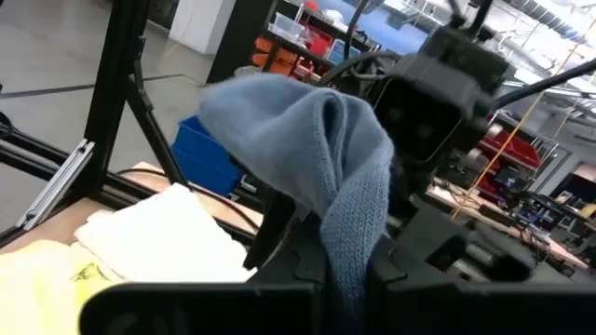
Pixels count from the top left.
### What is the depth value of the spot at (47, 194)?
approximately 0.44 meters

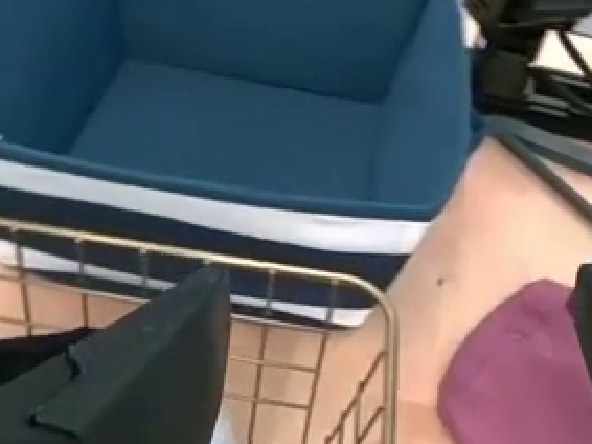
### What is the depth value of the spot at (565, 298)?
approximately 0.45 meters

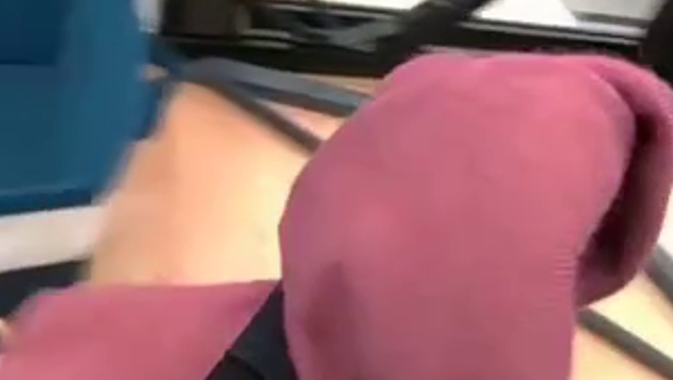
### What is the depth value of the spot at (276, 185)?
approximately 0.43 meters

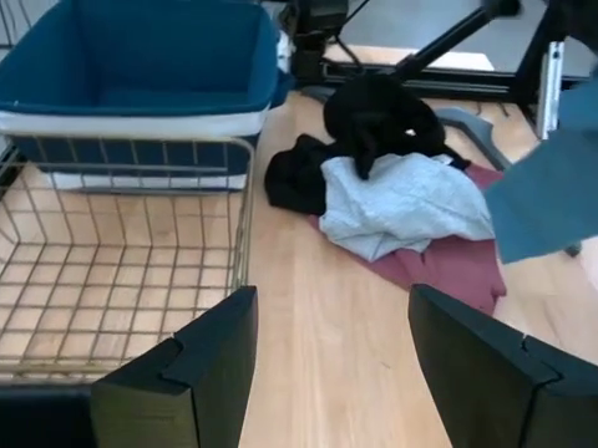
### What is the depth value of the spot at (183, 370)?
approximately 0.06 meters

